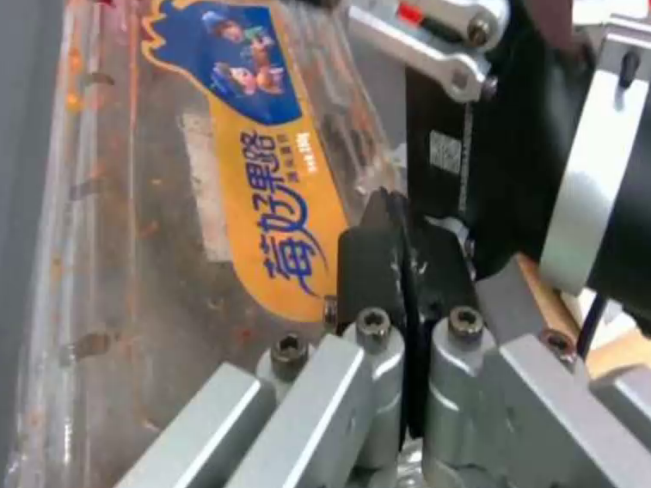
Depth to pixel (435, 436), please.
Around 0.097m
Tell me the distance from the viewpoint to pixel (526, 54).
Around 0.095m
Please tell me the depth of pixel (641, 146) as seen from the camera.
Around 0.090m
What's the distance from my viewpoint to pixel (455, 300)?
Around 0.101m
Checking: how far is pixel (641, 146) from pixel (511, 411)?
Around 0.057m
